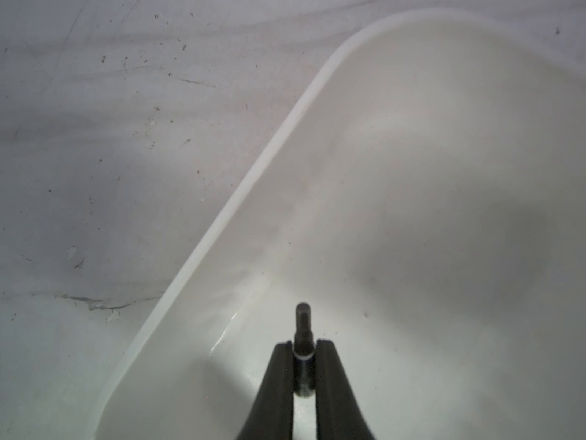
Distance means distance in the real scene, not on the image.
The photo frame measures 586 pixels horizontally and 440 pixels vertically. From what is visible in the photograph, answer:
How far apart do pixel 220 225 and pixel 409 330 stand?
0.400 ft

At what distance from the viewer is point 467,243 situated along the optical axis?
142 mm

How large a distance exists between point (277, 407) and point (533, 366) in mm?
157

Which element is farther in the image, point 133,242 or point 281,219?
point 133,242

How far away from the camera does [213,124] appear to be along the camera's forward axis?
17.9cm

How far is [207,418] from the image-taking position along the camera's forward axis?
158 millimetres

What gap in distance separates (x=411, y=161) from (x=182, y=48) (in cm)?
18.5

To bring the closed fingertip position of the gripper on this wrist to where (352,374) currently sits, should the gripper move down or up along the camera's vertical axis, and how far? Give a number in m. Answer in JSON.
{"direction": "down", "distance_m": 0.036}

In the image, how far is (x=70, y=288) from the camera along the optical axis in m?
0.186

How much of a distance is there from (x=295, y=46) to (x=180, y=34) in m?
0.092

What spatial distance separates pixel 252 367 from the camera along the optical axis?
15.7 centimetres

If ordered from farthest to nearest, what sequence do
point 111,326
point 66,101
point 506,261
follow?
1. point 66,101
2. point 111,326
3. point 506,261

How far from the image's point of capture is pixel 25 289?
0.632 ft

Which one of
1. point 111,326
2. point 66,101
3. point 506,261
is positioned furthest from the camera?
point 66,101

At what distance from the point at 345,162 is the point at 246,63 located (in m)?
0.102

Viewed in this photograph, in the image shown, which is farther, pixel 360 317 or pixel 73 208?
pixel 73 208

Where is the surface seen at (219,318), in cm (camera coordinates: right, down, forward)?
(-4.5, 5.6, 15.6)

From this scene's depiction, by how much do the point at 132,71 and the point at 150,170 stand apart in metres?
0.077

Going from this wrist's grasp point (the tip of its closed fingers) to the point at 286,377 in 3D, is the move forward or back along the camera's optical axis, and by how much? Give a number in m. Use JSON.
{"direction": "back", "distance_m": 0.020}

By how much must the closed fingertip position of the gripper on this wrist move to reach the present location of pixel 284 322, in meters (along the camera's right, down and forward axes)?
(-0.010, 0.011, 0.060)

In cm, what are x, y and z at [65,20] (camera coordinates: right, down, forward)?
(-19.0, -15.6, 21.0)

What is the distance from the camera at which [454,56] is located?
0.341 feet

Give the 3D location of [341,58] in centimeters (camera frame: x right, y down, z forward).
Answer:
(2.0, -6.1, 9.8)

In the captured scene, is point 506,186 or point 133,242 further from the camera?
point 133,242

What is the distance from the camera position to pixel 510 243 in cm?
13.8

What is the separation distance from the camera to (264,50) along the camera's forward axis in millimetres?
178

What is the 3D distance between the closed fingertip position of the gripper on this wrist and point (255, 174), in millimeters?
69
